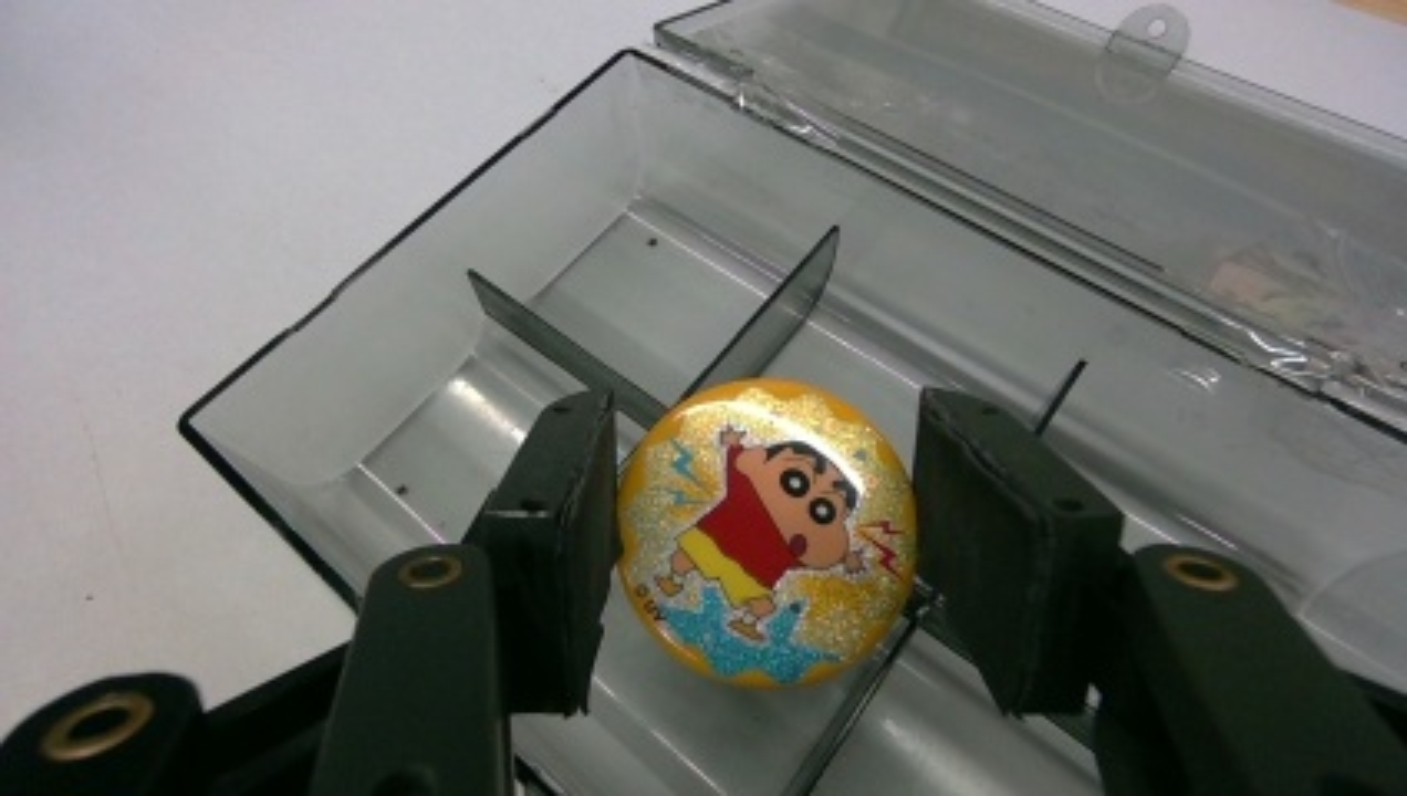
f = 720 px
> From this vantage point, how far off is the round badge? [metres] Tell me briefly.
0.08 m from the camera.
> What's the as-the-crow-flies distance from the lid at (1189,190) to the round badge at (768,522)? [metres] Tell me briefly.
I get 0.17 m.
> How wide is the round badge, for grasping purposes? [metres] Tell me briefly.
I'd estimate 0.04 m.
